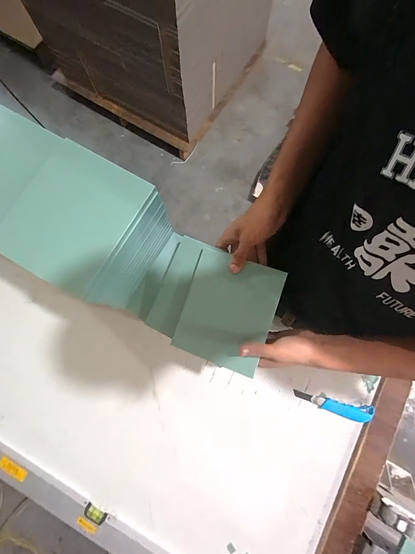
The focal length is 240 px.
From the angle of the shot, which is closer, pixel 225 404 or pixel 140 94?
pixel 225 404

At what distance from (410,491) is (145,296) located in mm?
1810

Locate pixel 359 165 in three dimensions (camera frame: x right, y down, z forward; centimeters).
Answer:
(22.8, -16.7, 36.3)

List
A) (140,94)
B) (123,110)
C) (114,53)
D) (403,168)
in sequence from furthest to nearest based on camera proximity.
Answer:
(123,110) > (140,94) > (114,53) > (403,168)

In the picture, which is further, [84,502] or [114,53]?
[114,53]

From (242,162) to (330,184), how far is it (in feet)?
4.917

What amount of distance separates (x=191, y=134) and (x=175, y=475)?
5.777ft

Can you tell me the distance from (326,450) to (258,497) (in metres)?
0.213

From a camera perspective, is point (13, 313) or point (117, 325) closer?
point (117, 325)

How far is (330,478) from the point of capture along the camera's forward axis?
2.023ft

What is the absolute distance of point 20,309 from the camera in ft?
2.480

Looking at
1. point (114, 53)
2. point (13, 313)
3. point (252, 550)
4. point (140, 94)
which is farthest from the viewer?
point (140, 94)

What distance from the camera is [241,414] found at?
65.9 centimetres

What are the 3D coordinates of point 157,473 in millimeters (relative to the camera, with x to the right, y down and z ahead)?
(-127, 498, 616)

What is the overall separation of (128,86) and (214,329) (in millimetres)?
1517

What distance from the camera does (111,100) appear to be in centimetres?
148.8

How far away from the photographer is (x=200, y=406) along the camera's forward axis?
2.183 ft

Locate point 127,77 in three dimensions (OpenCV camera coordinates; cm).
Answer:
(-42.3, -105.0, 127.9)

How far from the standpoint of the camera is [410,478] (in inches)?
51.58

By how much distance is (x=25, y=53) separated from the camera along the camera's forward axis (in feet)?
4.524

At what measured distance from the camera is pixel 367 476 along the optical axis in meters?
0.597

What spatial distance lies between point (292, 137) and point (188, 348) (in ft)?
1.262

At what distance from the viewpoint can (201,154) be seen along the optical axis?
171.1 centimetres
